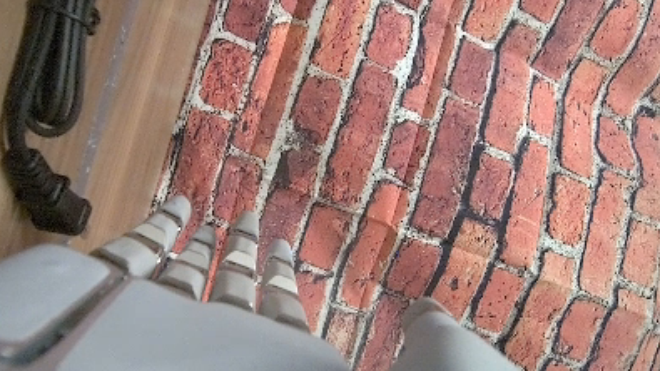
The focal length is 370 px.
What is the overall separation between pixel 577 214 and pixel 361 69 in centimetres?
39.6

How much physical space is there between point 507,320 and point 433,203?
206 mm

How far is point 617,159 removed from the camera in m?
0.699

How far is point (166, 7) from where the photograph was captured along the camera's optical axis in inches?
11.99

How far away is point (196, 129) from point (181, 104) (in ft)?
0.121

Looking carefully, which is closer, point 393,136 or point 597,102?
point 393,136

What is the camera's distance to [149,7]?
0.261m

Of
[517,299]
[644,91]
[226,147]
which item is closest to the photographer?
[226,147]

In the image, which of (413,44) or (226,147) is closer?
(226,147)

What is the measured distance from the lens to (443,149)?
1.963 ft

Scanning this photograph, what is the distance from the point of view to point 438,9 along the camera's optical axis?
0.620 metres

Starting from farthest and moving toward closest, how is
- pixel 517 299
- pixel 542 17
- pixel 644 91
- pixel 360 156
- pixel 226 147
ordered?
pixel 644 91 > pixel 542 17 > pixel 517 299 > pixel 360 156 > pixel 226 147

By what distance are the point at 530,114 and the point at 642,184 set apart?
0.215 m

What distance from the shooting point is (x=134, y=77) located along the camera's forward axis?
0.876 feet

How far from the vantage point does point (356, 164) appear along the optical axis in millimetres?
562

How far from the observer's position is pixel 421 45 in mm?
606

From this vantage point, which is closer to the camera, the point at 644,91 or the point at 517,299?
the point at 517,299

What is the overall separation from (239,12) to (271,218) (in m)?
0.269

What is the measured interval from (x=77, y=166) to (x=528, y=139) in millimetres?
635

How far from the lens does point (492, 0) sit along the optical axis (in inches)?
25.40

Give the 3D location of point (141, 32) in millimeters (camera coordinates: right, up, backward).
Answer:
(-138, 103, -257)

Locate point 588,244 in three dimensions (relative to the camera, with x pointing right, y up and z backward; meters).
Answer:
(0.388, -0.089, -0.653)

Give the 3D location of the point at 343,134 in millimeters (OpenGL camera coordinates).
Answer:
(13, 67, -558)
